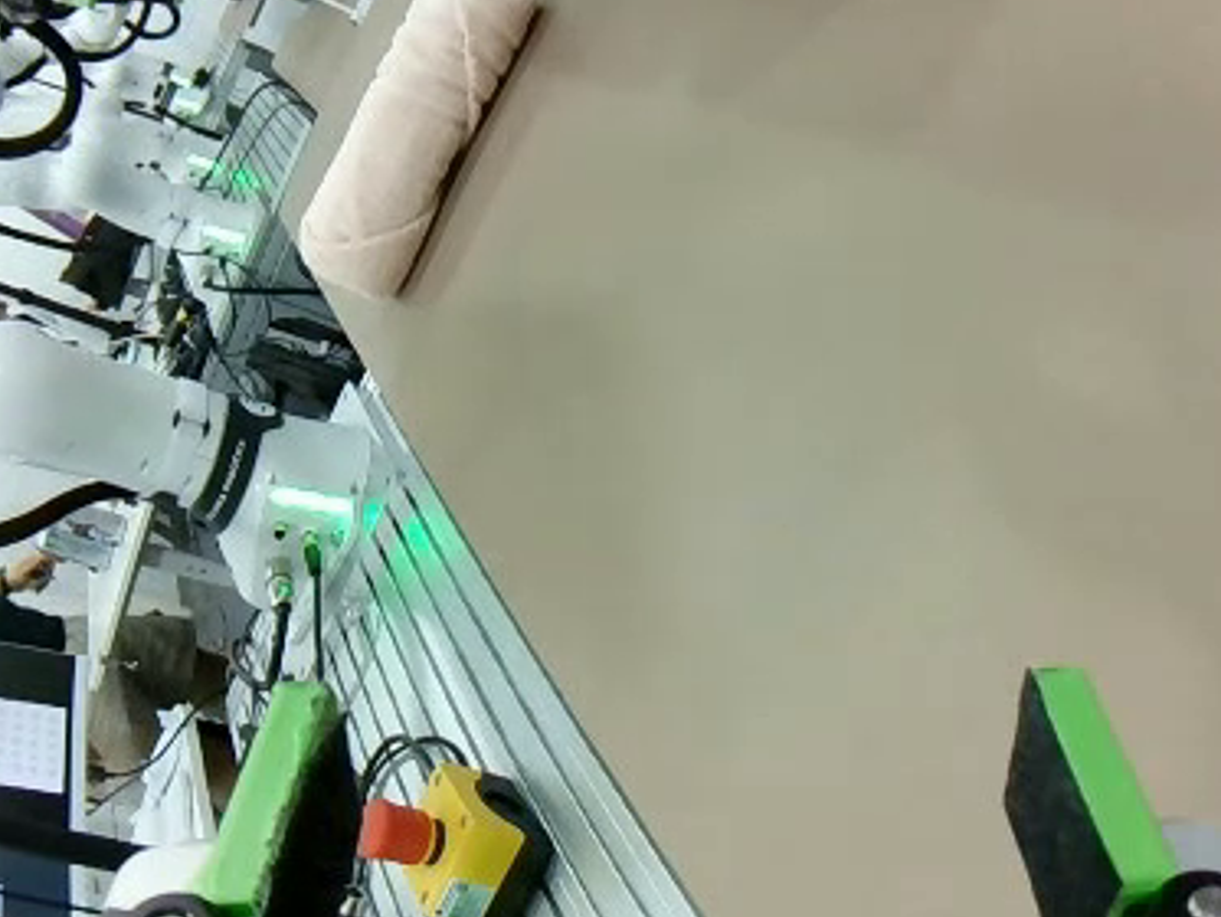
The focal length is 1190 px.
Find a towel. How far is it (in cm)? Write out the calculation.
Pixel: (368, 221)
Edges: (361, 106), (459, 153)
Apparent span = sqrt((459 - 361)^2 + (153 - 106)^2) = 109 px
True span ≈ 6.9 cm
Depth = focal length * true span / apparent span = 1190 * 6.9 / 109 = 75.3 cm
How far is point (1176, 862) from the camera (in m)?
0.098
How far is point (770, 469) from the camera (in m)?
0.387
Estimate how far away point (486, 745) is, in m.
0.773
